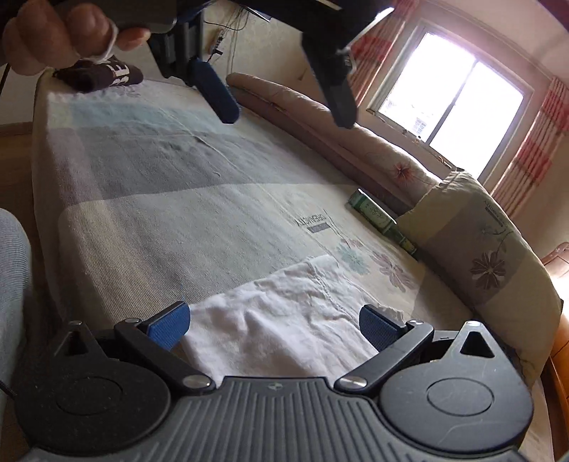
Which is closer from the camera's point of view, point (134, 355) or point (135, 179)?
point (134, 355)

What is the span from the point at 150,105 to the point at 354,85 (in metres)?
2.36

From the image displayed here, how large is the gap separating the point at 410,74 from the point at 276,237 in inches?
115.08

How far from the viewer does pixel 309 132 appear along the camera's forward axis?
1033 millimetres

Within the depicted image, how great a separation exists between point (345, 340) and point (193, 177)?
30.9 centimetres

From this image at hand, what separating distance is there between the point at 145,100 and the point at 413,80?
2.75 meters

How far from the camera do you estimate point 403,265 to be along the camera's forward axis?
0.54 metres

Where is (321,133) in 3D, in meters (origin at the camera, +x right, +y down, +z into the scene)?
(0.187, -0.454, 1.008)

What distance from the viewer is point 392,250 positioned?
57.8cm

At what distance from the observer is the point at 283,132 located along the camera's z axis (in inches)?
41.14

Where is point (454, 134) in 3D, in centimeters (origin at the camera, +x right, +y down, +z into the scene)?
(180.5, -110.9, 206.3)

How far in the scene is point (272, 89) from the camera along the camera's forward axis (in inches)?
43.29

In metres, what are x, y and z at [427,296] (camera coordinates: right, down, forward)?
(0.315, 0.108, 0.480)

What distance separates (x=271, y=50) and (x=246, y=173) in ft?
6.92

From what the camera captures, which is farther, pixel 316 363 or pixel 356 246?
pixel 356 246

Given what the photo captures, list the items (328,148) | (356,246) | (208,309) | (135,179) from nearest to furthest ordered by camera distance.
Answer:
(208,309) → (135,179) → (356,246) → (328,148)

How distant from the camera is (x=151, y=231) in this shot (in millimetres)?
257

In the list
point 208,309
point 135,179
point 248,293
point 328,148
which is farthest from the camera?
point 328,148

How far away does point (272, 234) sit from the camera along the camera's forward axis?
366 millimetres

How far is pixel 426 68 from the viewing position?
2019 mm

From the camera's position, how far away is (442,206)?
2.040 ft

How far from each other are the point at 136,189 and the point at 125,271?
136mm

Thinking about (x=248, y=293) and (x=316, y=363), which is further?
(x=248, y=293)
